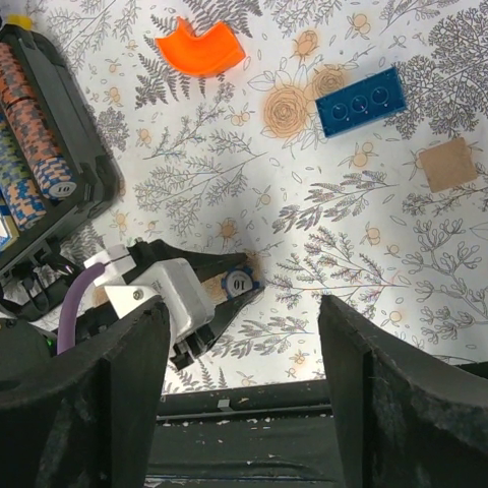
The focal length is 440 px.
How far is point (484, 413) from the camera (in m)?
0.046
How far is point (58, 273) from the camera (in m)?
0.522
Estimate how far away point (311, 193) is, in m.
0.375
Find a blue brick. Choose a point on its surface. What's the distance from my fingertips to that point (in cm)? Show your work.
Where the fingertips would meet: pixel (243, 303), depth ≈ 14.9 cm
Blue brick: pixel (369, 101), depth ≈ 33.4 cm
Ahead = object depth - fingertip depth = 33.4 - 14.9 = 18.5 cm
Right of the fingertips ≈ 9.5 cm
Down from the fingertips ≈ -13.1 cm
Total distance = √(ahead² + right² + down²) = √(18.5² + 9.5² + (-13.1)²) = 24.6 cm
